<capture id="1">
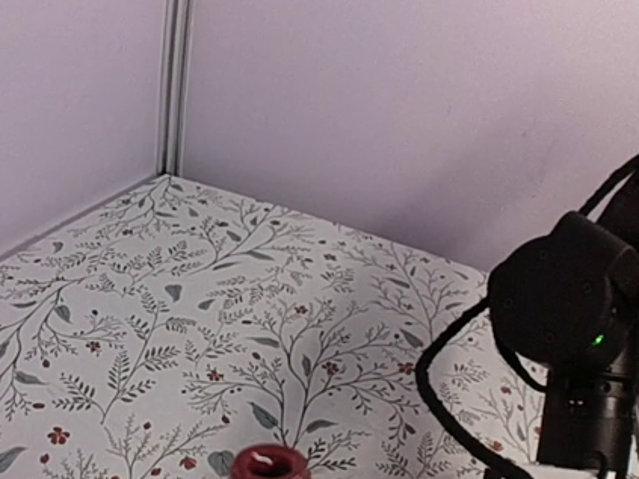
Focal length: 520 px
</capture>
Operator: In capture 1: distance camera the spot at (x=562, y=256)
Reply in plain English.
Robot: The distance from the camera to the spot at (x=562, y=256) is 21.6 cm.
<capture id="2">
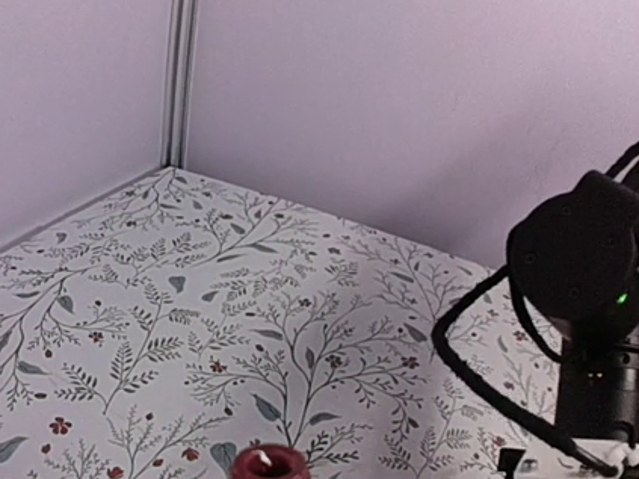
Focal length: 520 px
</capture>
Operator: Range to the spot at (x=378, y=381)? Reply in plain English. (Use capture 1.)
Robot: From where the picture was taken, the spot at (x=378, y=381) is about 45.4 cm away.
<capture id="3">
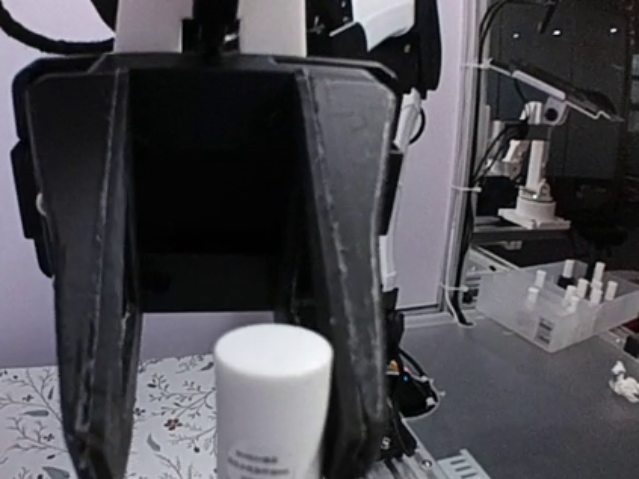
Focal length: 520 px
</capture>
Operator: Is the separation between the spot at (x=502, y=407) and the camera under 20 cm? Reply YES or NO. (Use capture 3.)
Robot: NO
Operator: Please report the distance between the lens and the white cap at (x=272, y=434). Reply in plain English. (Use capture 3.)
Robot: The camera sees the white cap at (x=272, y=434) at a depth of 5.9 cm.
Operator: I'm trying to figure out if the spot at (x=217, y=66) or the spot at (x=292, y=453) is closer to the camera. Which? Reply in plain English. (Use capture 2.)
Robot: In the comparison between the spot at (x=217, y=66) and the spot at (x=292, y=453), the closer to the camera is the spot at (x=292, y=453).
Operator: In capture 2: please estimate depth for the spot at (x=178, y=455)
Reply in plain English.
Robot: The spot at (x=178, y=455) sits 33.1 cm from the camera.
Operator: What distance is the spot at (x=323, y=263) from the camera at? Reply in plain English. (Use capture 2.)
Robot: The distance from the camera to the spot at (x=323, y=263) is 61.3 cm.
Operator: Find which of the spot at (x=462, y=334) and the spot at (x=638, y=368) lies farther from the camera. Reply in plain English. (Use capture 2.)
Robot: Of the spot at (x=462, y=334) and the spot at (x=638, y=368), the one farther from the camera is the spot at (x=462, y=334).
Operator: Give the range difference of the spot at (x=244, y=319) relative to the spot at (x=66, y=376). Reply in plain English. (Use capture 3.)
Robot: With the spot at (x=66, y=376) set to zero depth, the spot at (x=244, y=319) sits at 60.8 cm.
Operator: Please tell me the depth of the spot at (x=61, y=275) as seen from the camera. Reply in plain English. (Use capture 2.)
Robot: The camera depth at the spot at (x=61, y=275) is 48.8 cm.
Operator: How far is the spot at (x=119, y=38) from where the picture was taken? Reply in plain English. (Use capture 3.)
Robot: The image puts the spot at (x=119, y=38) at a depth of 12.1 cm.
